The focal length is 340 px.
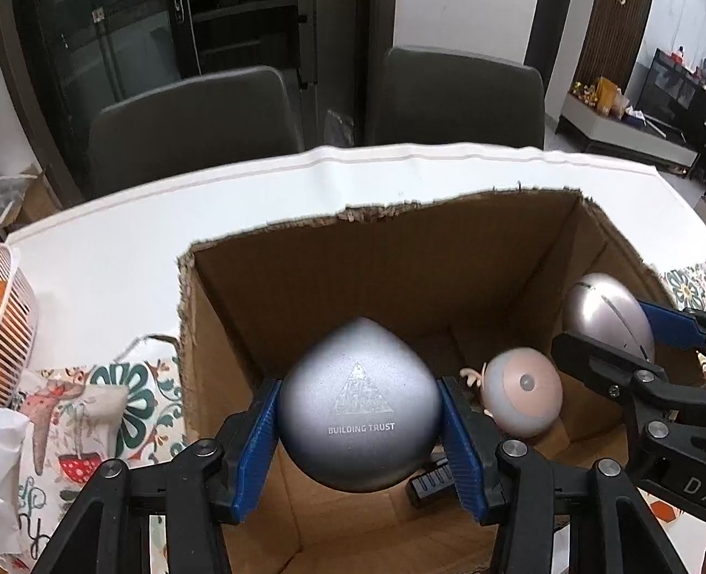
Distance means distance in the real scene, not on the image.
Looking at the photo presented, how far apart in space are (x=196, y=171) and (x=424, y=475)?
1.701 feet

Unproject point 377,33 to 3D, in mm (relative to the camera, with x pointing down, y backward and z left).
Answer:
(-920, -964, -82)

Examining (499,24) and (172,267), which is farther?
(499,24)

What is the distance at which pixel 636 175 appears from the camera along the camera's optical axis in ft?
1.64

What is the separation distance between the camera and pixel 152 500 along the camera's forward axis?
5.9cm

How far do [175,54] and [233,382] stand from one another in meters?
1.35

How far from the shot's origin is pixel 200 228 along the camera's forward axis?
0.37m

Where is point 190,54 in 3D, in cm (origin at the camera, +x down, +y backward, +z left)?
(-88.0, -93.7, 61.2)

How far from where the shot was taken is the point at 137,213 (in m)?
0.39

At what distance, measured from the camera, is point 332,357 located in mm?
102

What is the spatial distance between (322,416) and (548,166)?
0.56 meters

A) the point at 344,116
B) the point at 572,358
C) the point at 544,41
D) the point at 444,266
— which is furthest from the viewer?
the point at 544,41

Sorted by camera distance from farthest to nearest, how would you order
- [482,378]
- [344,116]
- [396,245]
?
[344,116], [482,378], [396,245]

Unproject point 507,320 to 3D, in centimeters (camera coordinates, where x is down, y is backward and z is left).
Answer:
(2.9, -27.7, -13.7)

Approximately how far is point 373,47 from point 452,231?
121.4 centimetres

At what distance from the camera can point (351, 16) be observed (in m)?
1.03

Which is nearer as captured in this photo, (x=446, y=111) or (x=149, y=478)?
(x=149, y=478)

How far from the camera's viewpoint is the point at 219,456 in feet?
0.24

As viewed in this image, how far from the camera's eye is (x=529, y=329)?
10.18 inches

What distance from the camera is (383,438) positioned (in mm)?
88

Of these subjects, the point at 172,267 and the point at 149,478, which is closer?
the point at 149,478

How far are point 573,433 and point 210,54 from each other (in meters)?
3.31

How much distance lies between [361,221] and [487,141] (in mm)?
612
